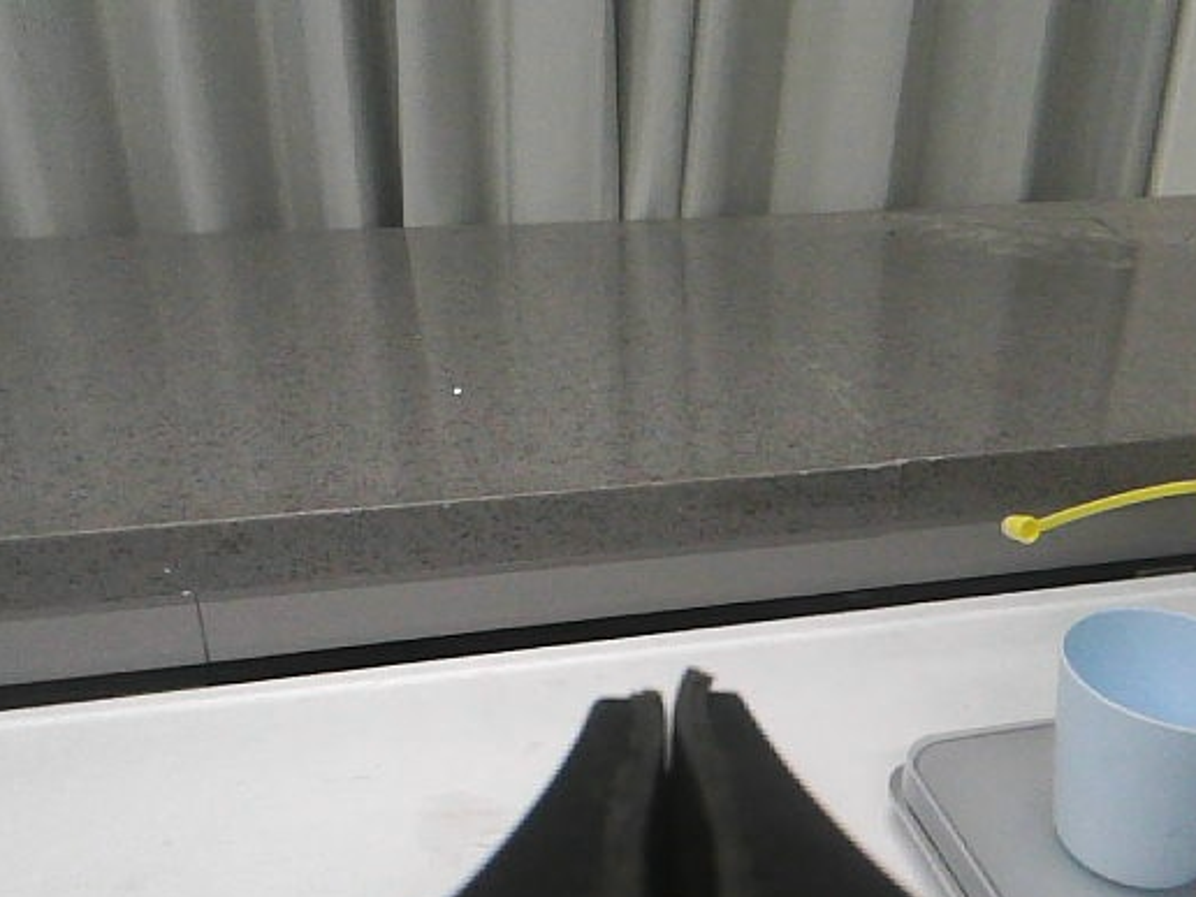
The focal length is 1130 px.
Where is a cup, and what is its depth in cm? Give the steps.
Pixel: (1169, 701)
Endpoints: (1150, 888), (1181, 614)
Span in the image = √((1181 − 1150)² + (888 − 614)²) = 276 px
Actual span ≈ 10.0 cm
Depth = focal length × actual span / span in the image = 1130 × 10.0 / 276 = 40.9 cm
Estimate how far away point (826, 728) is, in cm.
56.5
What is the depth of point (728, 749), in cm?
10.5
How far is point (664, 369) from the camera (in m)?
0.751
